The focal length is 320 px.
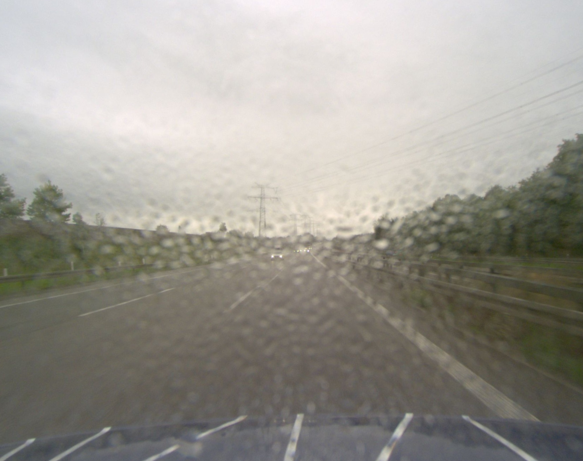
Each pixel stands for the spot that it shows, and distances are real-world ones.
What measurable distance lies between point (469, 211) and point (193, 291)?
7178 centimetres

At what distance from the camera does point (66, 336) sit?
6.76 m

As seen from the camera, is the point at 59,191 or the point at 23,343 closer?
the point at 23,343

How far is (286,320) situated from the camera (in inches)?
294

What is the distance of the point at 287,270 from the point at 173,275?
8.38 m

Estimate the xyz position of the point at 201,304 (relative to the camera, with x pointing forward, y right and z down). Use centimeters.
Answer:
(1029, -287, 240)

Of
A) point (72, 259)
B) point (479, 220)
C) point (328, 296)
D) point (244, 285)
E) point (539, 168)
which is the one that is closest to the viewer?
point (328, 296)

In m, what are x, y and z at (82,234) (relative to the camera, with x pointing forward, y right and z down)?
(37.88, -23.89, 0.61)

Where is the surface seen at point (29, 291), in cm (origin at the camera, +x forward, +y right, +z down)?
(1504, -1200, 285)

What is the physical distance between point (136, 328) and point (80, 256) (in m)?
37.5

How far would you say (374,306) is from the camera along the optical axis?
8.98 meters

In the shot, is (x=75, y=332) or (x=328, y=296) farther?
(x=328, y=296)

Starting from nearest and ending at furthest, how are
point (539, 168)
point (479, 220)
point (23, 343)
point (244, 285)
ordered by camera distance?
point (23, 343), point (244, 285), point (539, 168), point (479, 220)

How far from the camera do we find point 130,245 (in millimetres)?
49349

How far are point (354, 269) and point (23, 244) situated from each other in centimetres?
3398

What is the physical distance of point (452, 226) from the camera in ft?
246

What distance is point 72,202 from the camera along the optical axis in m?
50.2

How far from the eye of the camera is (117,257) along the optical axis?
42.4 meters

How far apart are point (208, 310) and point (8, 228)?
119ft

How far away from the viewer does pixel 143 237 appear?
54905mm

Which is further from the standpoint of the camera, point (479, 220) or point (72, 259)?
point (479, 220)

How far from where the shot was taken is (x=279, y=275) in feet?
65.9

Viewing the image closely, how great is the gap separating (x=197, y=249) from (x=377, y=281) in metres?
57.4
